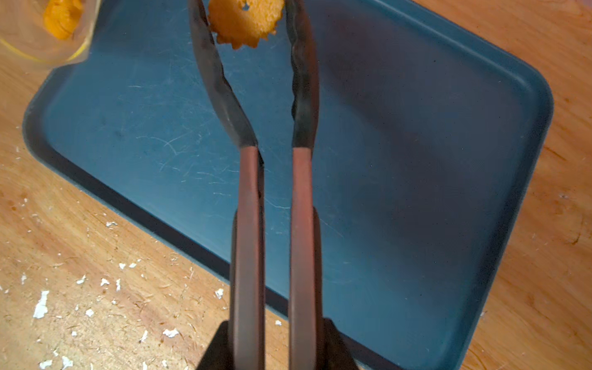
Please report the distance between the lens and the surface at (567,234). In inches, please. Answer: approx. 10.0 in
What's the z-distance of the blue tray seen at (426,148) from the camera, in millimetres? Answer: approx. 247 mm
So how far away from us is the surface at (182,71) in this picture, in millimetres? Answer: approx. 234 mm
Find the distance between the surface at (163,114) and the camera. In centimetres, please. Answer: approx. 22.7 cm
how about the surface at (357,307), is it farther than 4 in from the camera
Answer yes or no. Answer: yes
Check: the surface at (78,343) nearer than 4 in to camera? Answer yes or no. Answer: no
